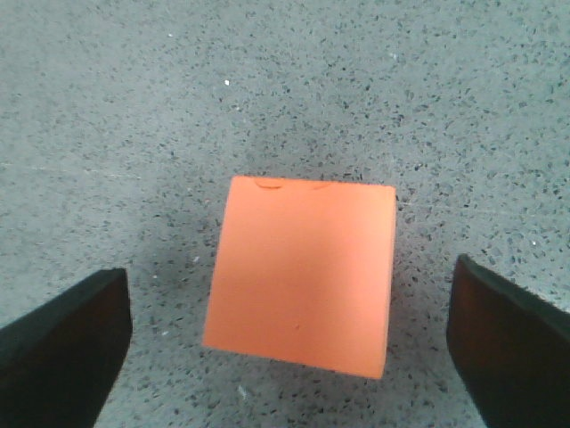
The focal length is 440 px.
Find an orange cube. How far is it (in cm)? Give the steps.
Pixel: (299, 294)
Edge pixels: (292, 361), (321, 181)
Size in pixels = sqrt((321 - 292)^2 + (361 - 181)^2) = 182 px
Actual size: about 6.0 cm
Distance from the camera = focal length * actual size / size in pixels = 440 * 6.0 / 182 = 14.5 cm
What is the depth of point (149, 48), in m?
0.27
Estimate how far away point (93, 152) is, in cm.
25.6
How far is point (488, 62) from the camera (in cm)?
21.1
